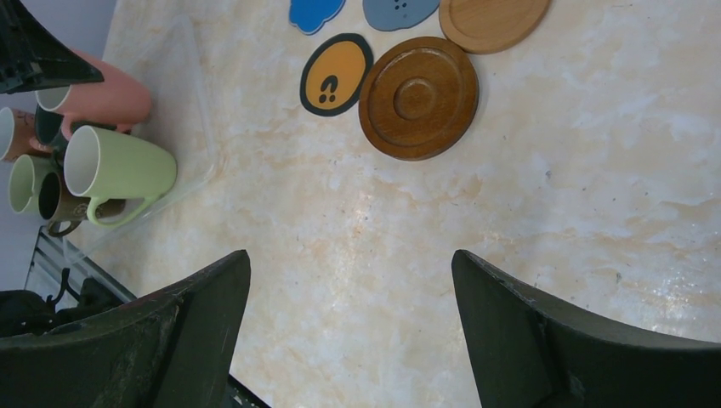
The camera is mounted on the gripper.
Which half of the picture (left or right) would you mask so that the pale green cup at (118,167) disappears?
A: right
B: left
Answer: B
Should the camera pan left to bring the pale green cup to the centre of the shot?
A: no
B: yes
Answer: B
